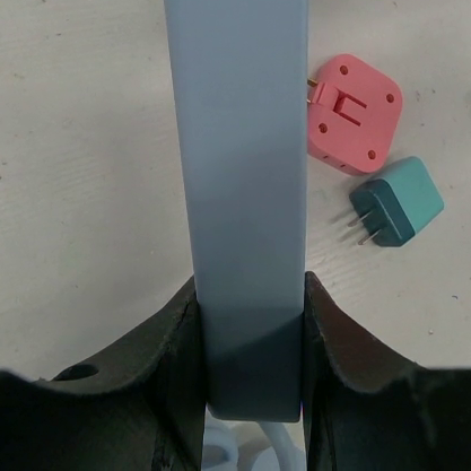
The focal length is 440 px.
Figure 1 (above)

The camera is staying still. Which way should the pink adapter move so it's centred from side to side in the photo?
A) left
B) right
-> A
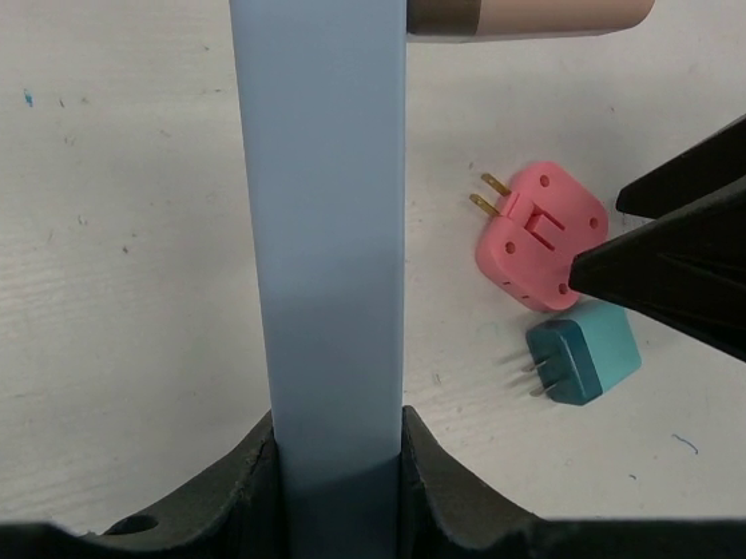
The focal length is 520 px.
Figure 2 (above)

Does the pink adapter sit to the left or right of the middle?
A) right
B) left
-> A
